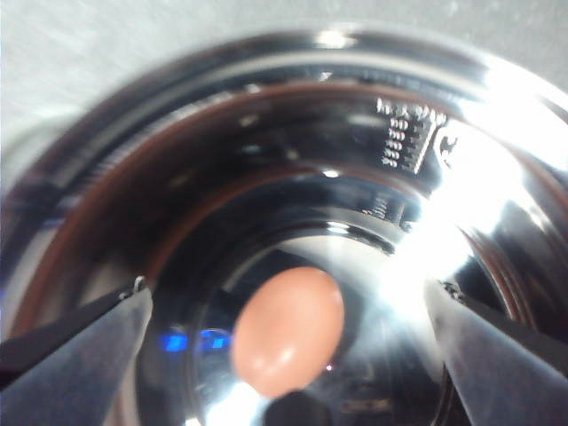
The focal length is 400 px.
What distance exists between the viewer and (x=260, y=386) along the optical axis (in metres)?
0.16

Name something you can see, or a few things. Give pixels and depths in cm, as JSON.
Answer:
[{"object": "egg", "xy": [288, 331], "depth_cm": 15.8}]

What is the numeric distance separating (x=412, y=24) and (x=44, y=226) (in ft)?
0.99

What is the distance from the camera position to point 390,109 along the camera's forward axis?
156mm

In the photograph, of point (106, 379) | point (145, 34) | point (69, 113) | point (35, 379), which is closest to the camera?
point (35, 379)

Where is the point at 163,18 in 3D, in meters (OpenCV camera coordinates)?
(-0.114, -0.174, 0.360)

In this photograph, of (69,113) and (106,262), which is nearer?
(106,262)

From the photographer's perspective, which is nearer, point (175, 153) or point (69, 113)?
point (175, 153)

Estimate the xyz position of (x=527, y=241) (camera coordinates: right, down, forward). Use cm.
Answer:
(9.1, 1.2, 15.5)

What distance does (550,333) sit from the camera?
6.03 inches

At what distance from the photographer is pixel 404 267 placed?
22.6 centimetres

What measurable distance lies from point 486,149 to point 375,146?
45 millimetres

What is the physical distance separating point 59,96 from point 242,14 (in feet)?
0.56

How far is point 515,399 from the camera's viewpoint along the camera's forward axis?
91mm

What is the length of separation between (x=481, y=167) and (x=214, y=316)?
14.8 cm

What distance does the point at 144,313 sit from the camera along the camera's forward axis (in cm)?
12.2

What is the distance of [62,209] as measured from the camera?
15.0 centimetres

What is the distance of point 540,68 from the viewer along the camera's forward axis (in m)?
0.29
